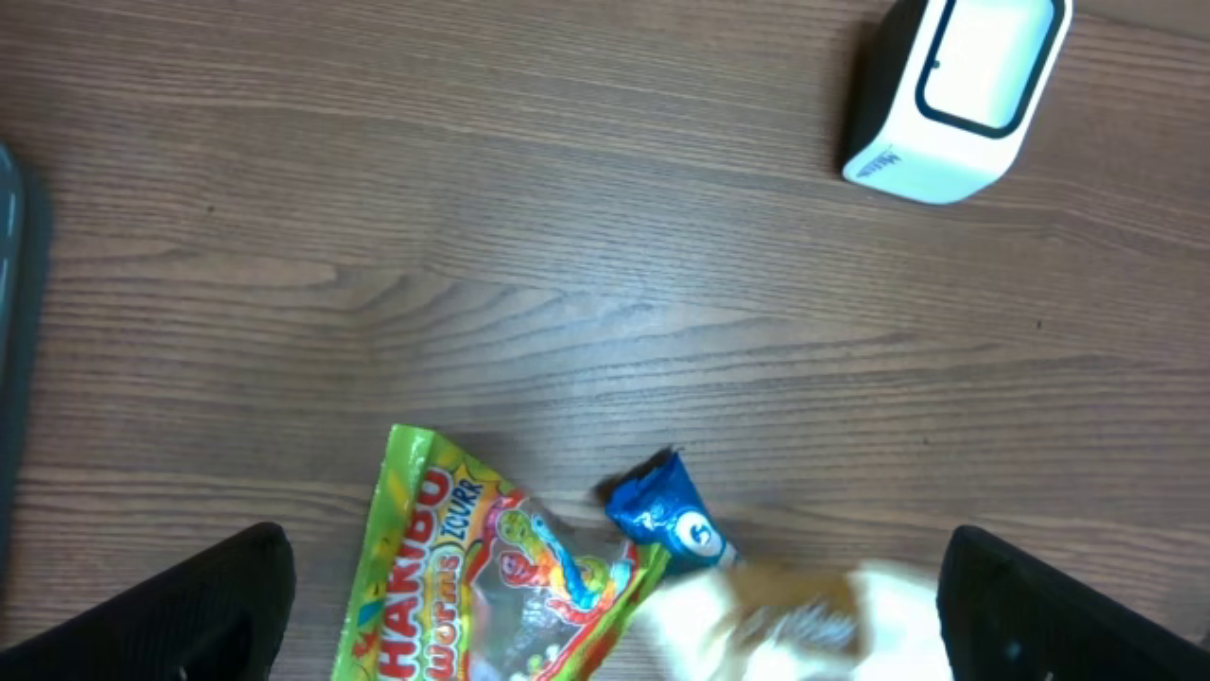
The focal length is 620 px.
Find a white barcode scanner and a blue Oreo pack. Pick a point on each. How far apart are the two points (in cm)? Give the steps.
White barcode scanner: at (965, 53), depth ≈ 34.5 cm
Blue Oreo pack: at (656, 511), depth ≈ 35.1 cm
Offset across the image ≈ 31.3 cm
Depth offset = 35.1 - 34.5 = 0.6 cm
Total distance = sqrt(offset across the image^2 + depth offset^2) = sqrt(31.3^2 + 0.6^2) = 31.3 cm
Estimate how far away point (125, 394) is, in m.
0.327
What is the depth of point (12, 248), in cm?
30.3
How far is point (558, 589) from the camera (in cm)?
31.5
